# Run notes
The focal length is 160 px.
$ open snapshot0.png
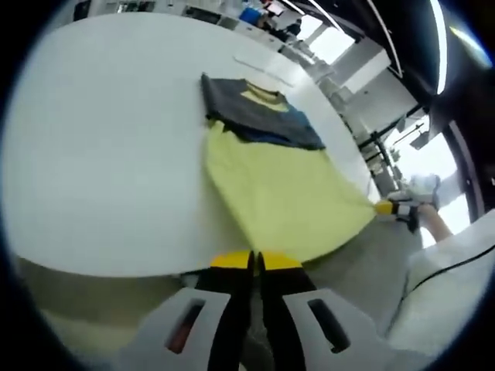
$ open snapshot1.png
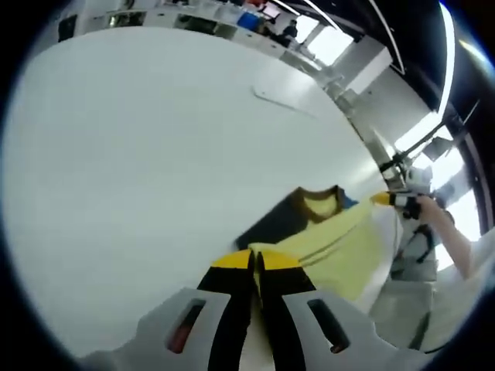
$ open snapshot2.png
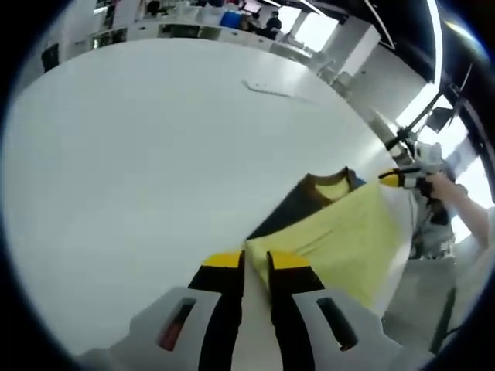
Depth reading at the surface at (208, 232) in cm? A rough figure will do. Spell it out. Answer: Fifteen centimetres
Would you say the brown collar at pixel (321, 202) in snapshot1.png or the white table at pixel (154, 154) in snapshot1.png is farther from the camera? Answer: The brown collar
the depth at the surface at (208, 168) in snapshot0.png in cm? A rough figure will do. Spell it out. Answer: Twenty-one centimetres
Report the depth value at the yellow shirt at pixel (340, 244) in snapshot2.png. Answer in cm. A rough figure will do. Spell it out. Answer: Nineteen centimetres
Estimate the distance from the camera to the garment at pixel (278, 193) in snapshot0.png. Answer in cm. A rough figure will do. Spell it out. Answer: Twenty-five centimetres
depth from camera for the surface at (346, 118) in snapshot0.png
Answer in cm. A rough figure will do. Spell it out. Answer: Four hundred nineteen centimetres
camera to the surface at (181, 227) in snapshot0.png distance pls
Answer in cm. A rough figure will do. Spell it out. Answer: Seventeen centimetres
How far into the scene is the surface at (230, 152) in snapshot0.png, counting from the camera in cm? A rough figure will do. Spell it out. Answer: Twenty-four centimetres
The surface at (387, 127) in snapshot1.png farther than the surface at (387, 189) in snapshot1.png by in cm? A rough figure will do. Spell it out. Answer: Two hundred forty-nine centimetres
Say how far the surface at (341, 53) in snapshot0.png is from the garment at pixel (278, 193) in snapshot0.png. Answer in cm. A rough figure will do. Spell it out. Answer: Five hundred fifty-eight centimetres
